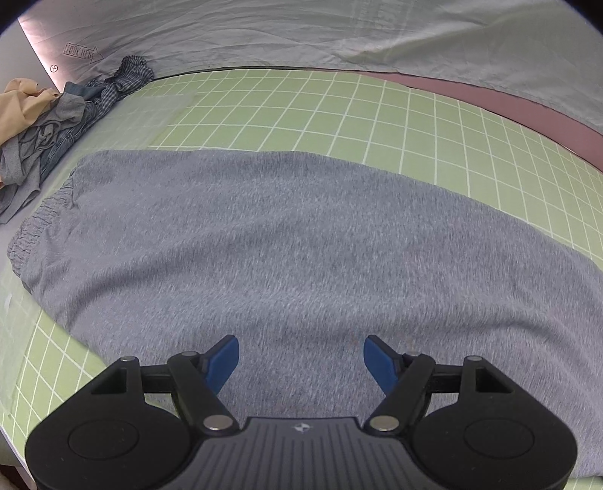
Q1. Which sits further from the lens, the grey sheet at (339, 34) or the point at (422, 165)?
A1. The grey sheet at (339, 34).

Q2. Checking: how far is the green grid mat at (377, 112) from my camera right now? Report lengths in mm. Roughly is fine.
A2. Around 298 millimetres.

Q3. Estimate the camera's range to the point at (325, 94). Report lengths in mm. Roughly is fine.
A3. Around 324 millimetres.

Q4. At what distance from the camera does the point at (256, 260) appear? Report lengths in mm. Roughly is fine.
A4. Around 209 millimetres.

